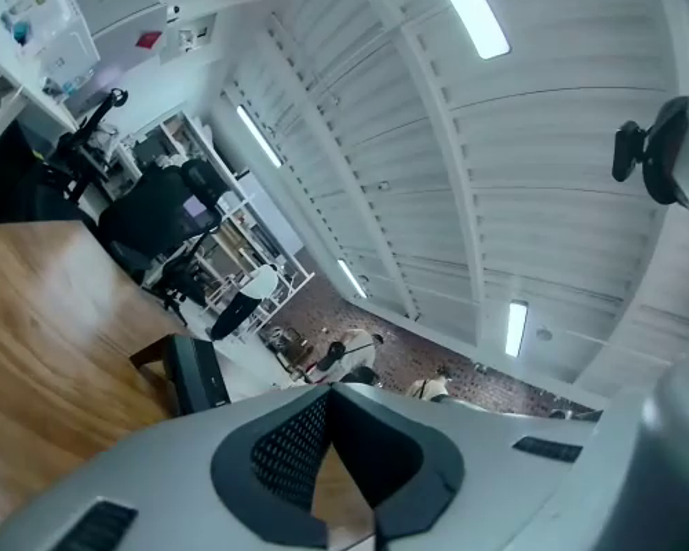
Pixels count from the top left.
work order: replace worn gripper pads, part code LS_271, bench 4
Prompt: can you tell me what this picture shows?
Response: a tilted wide-angle view of a workshop or office with a wooden surface, office chairs, shelves, a few people in the back and a gripper in front.

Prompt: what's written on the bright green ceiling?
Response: the ceiling is white, with no writing visible

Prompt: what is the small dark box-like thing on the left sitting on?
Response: on the edge of the wooden surface

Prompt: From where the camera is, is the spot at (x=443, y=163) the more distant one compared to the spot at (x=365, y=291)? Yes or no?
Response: no

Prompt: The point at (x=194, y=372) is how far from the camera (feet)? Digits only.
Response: 0.8

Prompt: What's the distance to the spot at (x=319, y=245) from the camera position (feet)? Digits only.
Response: 15.5

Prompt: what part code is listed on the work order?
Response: LS_271

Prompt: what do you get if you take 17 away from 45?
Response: 28

